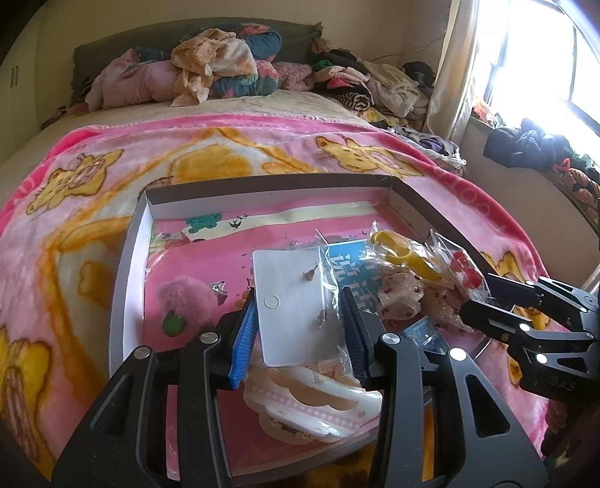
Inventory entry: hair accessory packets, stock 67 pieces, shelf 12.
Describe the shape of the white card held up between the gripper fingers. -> The white card is a flat rectangle with rounded corners.
Depth reading at the shallow box @ 128,263? I need it in cm. -> 12.8
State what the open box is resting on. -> The open box is resting on a patterned blanket spread over the bed.
Judge whether point 274,102 lies more than 120 cm away from the camera. -> no
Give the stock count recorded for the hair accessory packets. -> The recorded stock count is 67 pieces.
Is point 221,167 further away from the camera than point 486,143? -> no
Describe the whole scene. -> A gripper holds a white card in a clear plastic wrapper above an open box of small items, including a fluffy pink pom-pom and some plastic packets. The box sits on a pink and yellow blanket on a bed. Behind it are piles of clothes and fabric, with a bright window on the right.
